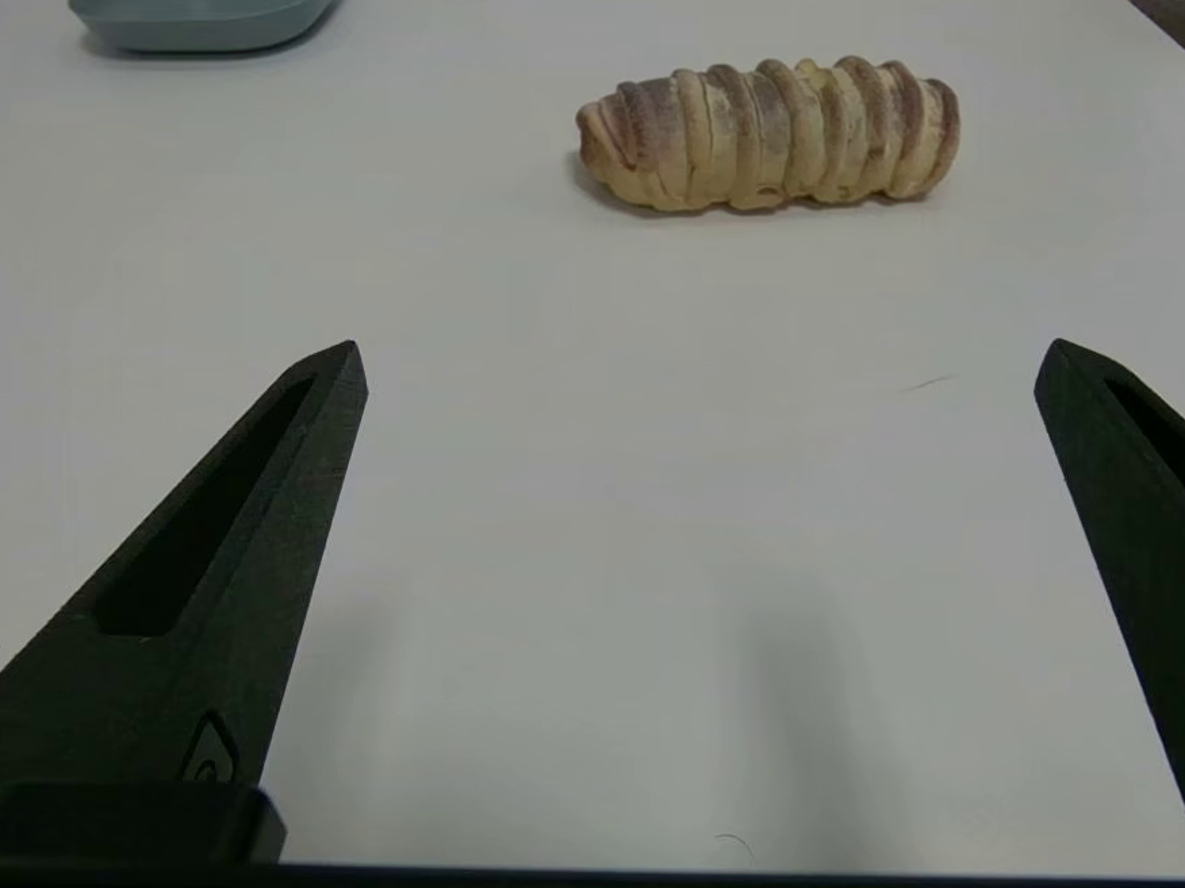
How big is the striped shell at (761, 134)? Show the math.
Real span ≈ 14.5 cm
Endpoints: (581, 146), (959, 121)
Apparent span = √((959 - 581)² + (146 - 121)²) = 379 px
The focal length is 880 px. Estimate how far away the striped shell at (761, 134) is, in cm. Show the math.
Depth = focal length · real span / apparent span = 880 · 14.5 / 379 = 33.7 cm
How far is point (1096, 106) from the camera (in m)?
0.418
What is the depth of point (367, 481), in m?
0.245
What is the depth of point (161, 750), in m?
0.066
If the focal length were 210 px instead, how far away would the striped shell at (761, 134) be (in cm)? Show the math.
Depth = focal length · real span / apparent span = 210 · 14.5 / 379 = 8.0 cm
